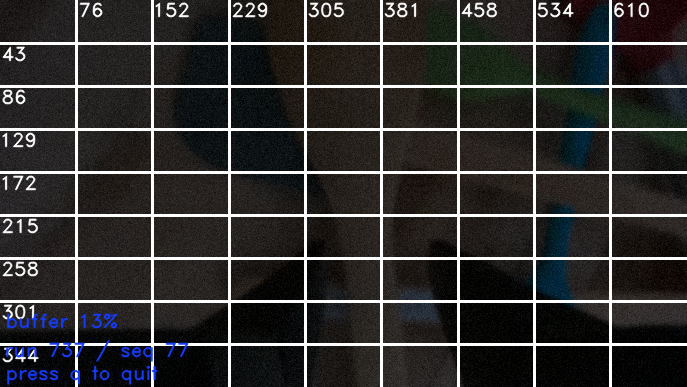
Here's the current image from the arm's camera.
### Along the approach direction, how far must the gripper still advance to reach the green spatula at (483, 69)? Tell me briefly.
About 6.9cm along the axis.

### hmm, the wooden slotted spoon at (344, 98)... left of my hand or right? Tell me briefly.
From what I can see, left.

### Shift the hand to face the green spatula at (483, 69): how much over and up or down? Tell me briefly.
4.9cm to the right and 5.4cm up.

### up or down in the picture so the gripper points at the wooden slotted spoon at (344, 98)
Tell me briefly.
Shift up.

